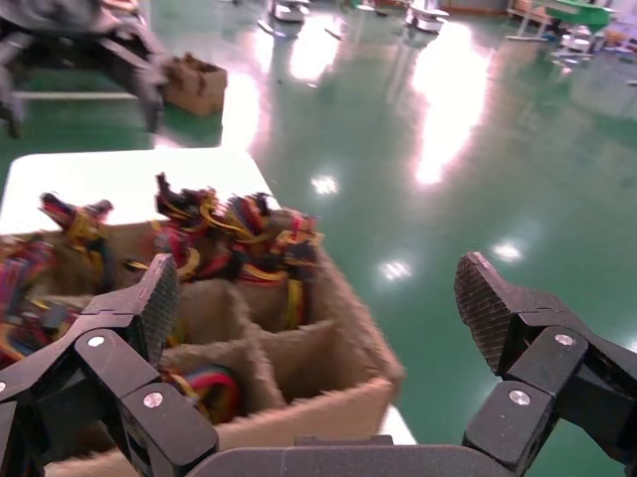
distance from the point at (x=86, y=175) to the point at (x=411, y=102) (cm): 355
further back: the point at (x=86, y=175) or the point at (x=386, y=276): point at (x=386, y=276)
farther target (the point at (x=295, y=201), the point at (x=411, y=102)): point at (x=411, y=102)
